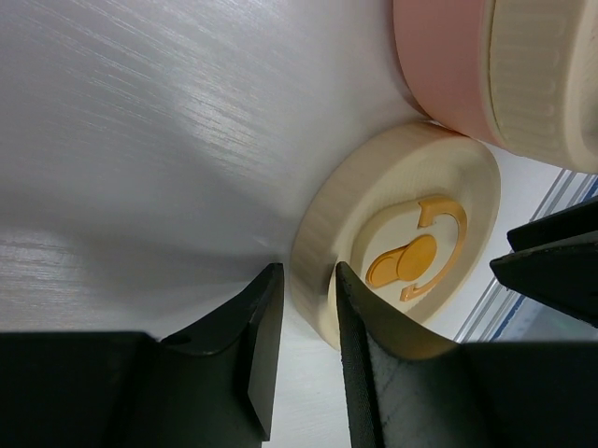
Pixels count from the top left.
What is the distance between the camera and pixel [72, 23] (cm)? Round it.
approx. 8 centimetres
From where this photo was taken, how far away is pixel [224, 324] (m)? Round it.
approx. 0.08 metres
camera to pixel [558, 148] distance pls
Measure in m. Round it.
approx. 0.10 metres
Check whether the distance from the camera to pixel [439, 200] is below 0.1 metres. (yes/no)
no
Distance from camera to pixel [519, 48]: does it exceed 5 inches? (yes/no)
no
